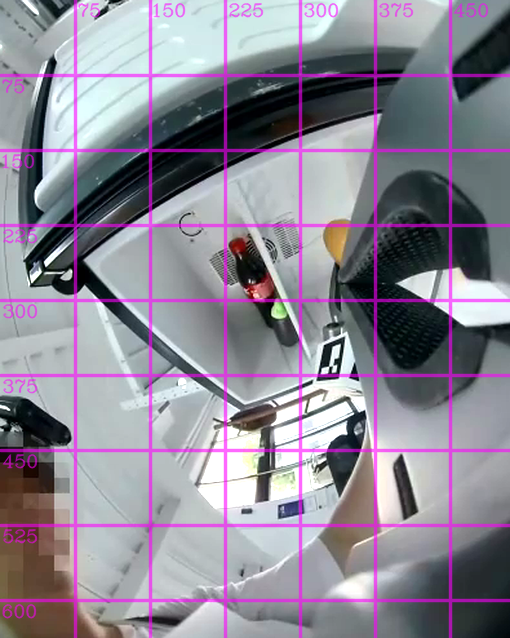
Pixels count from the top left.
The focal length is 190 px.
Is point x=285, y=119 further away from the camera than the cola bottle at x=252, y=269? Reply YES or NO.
NO
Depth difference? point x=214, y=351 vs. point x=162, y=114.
28.9 cm
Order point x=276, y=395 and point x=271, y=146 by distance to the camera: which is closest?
point x=271, y=146
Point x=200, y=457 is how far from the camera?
473.1 cm
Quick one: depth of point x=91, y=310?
143.6 cm
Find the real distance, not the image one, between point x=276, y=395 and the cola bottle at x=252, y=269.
25.6 cm
